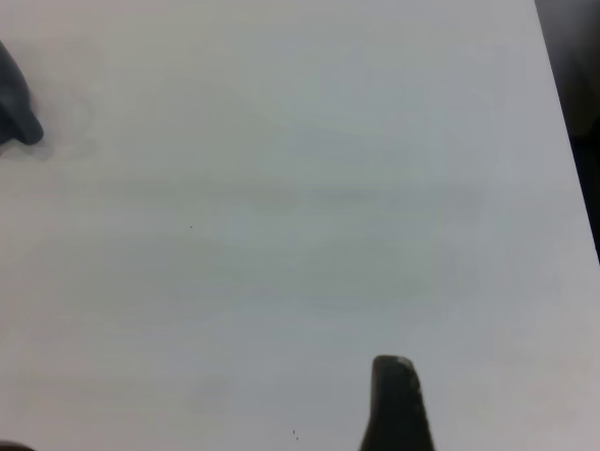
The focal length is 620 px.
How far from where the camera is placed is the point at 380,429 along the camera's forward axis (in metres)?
0.10

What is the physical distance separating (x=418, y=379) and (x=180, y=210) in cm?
23.6

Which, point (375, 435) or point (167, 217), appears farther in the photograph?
point (167, 217)

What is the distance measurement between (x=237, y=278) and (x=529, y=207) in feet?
0.84

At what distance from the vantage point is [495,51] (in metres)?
0.63

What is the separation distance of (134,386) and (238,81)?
300mm

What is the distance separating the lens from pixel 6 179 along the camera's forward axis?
1.757 feet

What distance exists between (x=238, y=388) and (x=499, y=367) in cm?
19.6

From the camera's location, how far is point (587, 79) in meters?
1.02

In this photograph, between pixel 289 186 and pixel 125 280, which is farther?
pixel 289 186

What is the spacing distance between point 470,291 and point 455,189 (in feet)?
0.32

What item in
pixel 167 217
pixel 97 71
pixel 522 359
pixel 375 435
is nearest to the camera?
pixel 375 435

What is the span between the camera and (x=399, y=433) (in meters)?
0.10

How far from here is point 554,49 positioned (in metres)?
0.99

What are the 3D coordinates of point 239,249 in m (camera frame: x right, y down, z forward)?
(-0.050, 0.020, 0.511)

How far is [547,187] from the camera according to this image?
0.55 meters

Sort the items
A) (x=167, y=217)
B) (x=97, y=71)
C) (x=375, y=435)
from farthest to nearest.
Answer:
1. (x=97, y=71)
2. (x=167, y=217)
3. (x=375, y=435)

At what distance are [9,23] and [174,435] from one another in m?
0.44

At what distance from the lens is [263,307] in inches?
19.15

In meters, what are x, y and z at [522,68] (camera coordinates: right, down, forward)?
(0.217, -0.153, 0.616)

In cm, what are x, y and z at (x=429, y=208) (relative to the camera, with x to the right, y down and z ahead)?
(11.1, -1.4, 53.6)

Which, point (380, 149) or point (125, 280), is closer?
point (125, 280)

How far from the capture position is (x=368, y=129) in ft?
1.89
